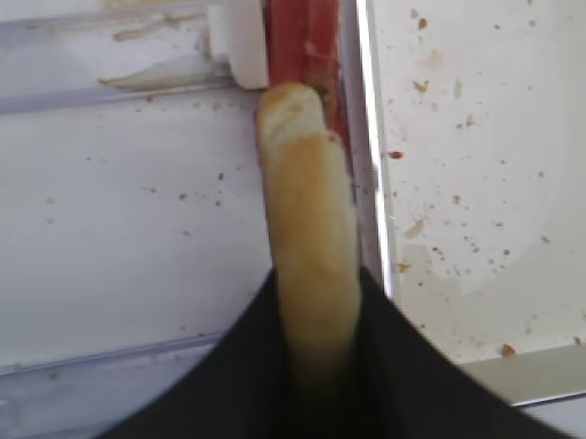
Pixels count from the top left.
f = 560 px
what is distance of the surface at x=173, y=394 to the camera

7.4 centimetres

Where along the depth axis is the surface at x=42, y=408, counting from the camera?

25.3 centimetres

Of the surface at x=312, y=180 and the surface at x=19, y=194, which one is farther from the camera?

the surface at x=19, y=194

Identify the one closer to the camera: the surface at x=368, y=289 or the surface at x=470, y=320.

the surface at x=368, y=289

how far away is the surface at x=159, y=203 from the camera in this shot

23.6 centimetres

